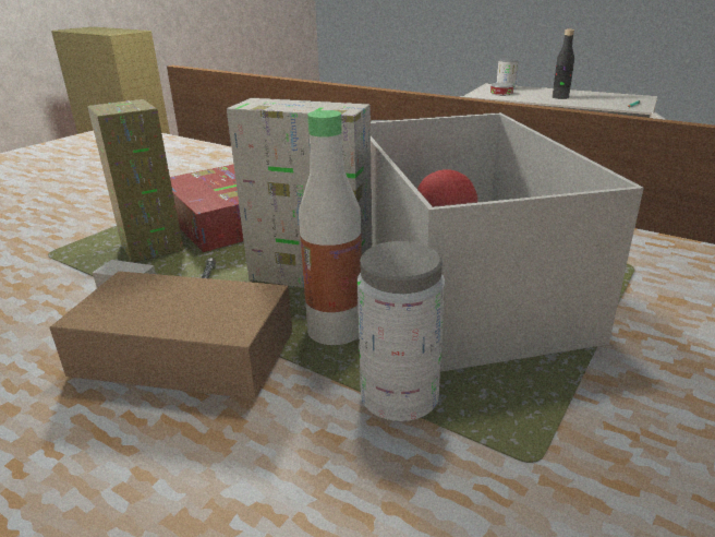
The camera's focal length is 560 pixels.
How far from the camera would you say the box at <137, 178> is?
72cm.

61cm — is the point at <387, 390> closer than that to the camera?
Yes.

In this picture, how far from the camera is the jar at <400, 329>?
43cm.

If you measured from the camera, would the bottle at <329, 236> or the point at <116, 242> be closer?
The bottle at <329, 236>.

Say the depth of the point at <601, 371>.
54cm.

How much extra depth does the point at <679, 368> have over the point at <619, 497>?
13cm.

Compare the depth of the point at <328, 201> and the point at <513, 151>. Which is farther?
The point at <513, 151>.

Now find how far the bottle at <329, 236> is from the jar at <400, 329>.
13cm.

